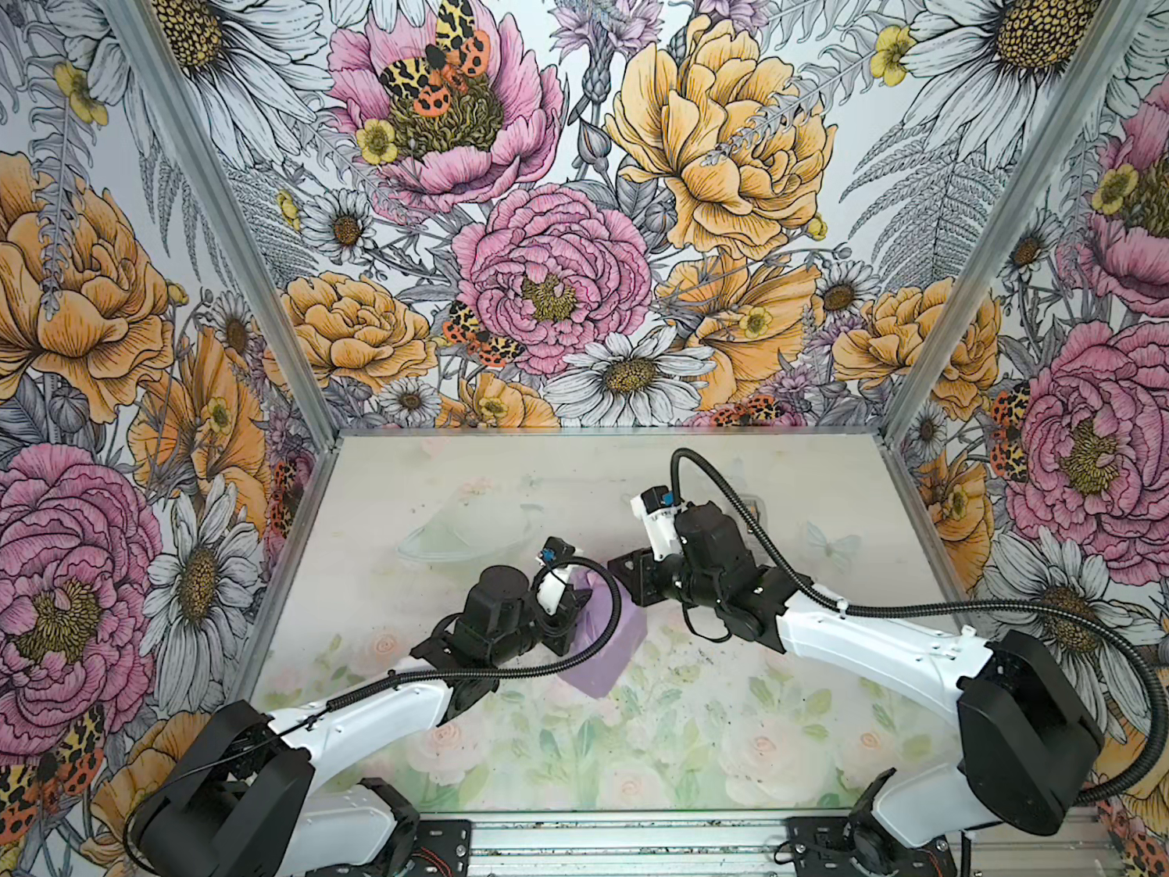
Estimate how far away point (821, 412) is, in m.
1.273
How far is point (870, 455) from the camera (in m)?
1.236
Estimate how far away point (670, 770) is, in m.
0.819
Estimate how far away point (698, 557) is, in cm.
66.8
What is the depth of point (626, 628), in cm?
81.1
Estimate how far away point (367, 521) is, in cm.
109.9
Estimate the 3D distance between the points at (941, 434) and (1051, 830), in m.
0.849
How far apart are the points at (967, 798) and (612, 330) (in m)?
0.859
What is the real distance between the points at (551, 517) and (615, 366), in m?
0.325
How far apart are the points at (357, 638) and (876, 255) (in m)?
1.063
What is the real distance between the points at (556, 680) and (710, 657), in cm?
24.2
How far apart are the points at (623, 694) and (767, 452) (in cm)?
60.5
